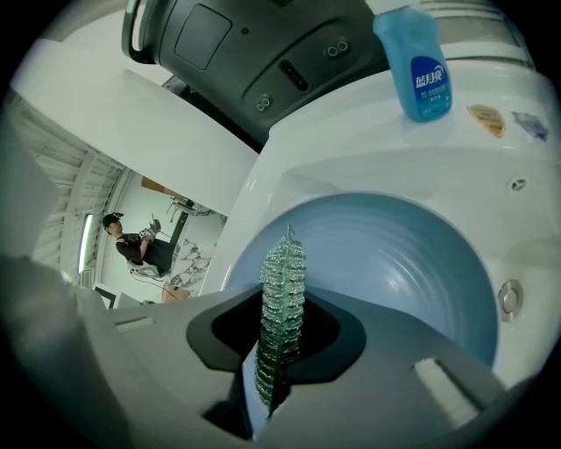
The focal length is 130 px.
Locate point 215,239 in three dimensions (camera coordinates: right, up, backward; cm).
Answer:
(-35.3, -10.7, -65.4)

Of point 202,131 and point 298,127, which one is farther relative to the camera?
point 202,131

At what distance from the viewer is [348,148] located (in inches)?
4.86

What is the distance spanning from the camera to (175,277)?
1.772ft

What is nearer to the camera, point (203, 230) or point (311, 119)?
point (311, 119)

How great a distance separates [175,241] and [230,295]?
4.957ft

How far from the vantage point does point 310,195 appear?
0.205 m

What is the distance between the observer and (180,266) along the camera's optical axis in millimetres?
552

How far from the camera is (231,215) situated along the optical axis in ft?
0.705

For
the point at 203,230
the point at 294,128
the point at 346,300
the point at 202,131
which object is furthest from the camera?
the point at 203,230

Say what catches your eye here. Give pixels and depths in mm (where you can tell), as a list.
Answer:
- blue soap bottle [423,61]
- scrubber [279,298]: 75 mm

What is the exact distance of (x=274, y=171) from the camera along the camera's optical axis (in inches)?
7.86

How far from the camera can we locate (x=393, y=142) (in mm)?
89

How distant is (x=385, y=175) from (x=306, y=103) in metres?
0.301

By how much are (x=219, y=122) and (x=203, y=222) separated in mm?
456

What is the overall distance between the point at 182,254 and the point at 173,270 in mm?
99

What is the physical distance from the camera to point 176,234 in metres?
1.163

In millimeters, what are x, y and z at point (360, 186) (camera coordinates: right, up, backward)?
(96, 41, -145)
